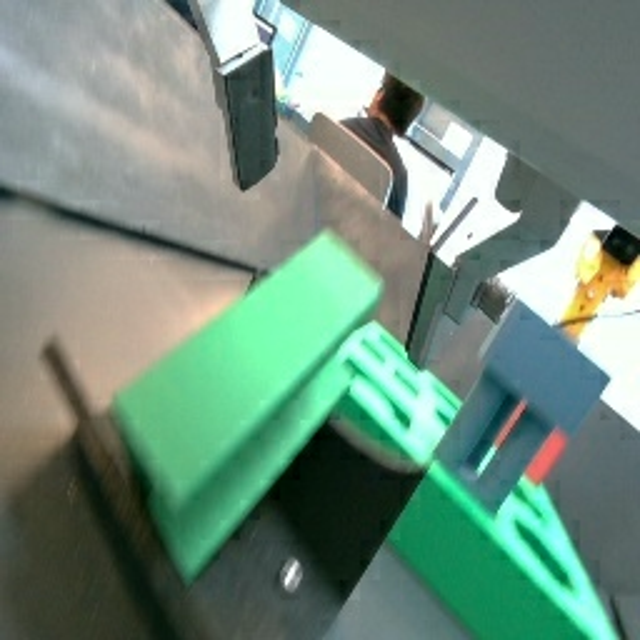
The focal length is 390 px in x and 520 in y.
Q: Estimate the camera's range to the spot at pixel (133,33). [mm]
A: Roughly 379 mm from the viewpoint.
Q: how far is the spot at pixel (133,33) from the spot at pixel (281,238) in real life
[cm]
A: Just about 26.1 cm.
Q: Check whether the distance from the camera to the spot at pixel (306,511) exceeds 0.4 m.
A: No.
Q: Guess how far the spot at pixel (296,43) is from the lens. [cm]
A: About 237.1 cm.
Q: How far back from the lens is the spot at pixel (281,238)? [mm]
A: About 570 mm.
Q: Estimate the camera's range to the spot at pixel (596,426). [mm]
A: 502 mm, roughly.
